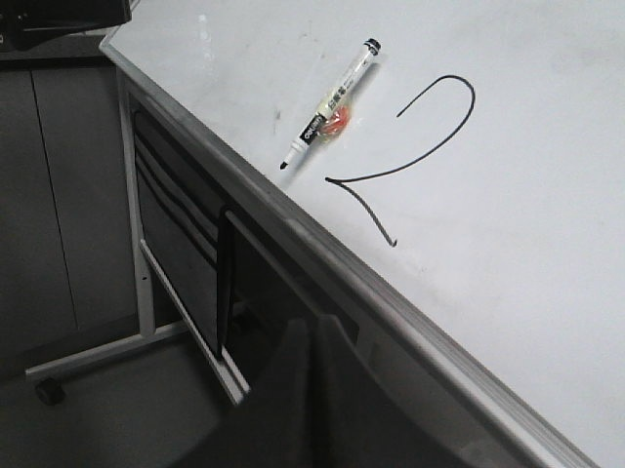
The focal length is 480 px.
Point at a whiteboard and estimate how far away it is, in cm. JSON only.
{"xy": [506, 221], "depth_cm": 30.5}
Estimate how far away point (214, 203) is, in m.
0.66
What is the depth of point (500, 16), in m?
0.38
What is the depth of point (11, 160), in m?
0.93
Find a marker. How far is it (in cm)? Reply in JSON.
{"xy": [369, 49], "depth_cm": 41.3}
